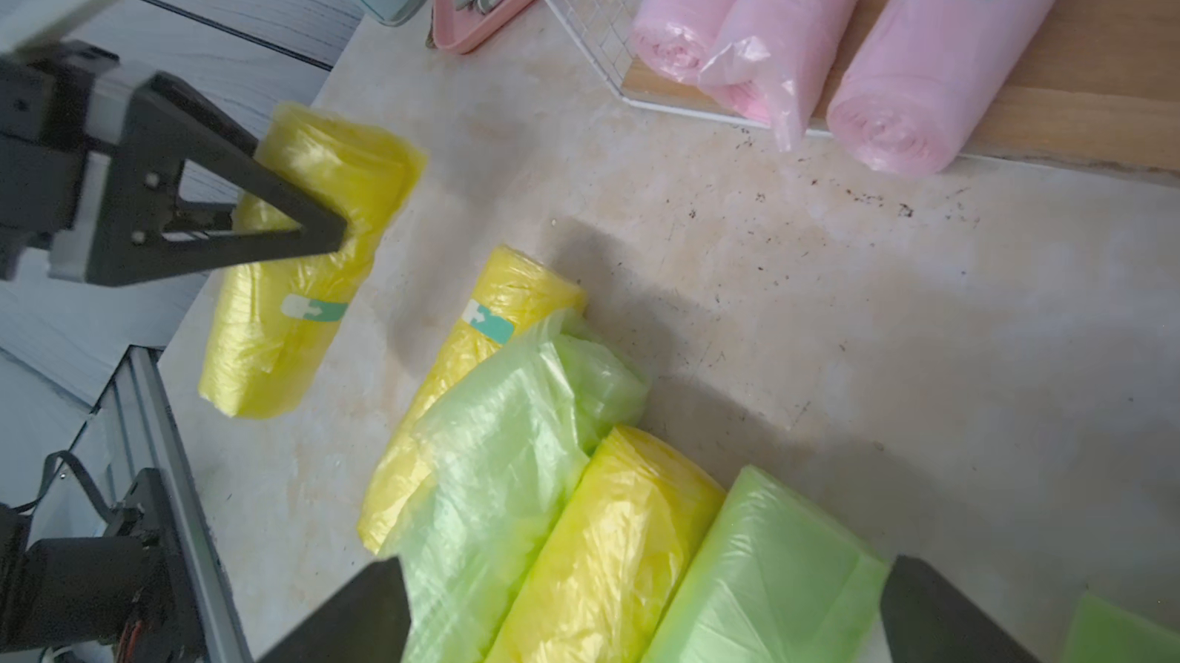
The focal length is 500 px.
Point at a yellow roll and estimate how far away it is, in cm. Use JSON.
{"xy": [581, 622], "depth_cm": 15.5}
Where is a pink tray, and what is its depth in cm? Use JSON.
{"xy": [463, 32], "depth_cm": 40.3}
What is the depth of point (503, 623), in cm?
17.4
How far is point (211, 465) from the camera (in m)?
0.391
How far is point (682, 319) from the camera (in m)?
0.226
